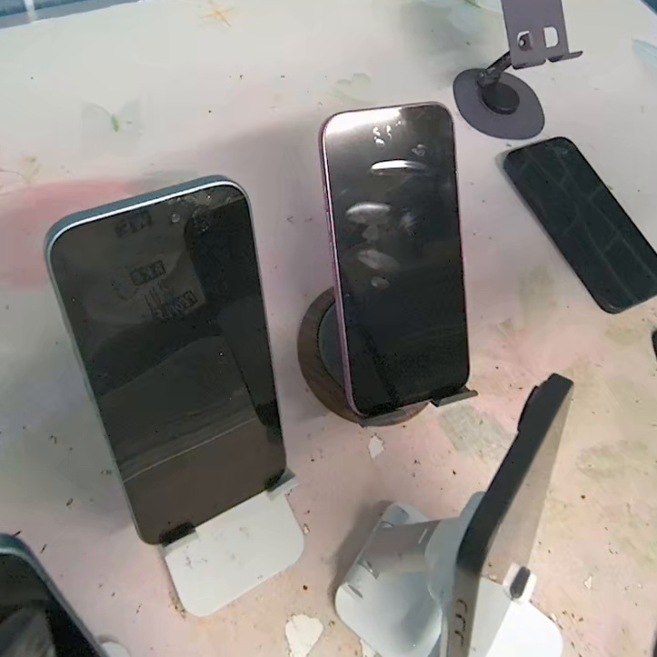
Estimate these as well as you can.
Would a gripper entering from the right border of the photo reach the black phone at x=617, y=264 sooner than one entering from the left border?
yes
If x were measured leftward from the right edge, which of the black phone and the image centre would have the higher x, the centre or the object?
the centre
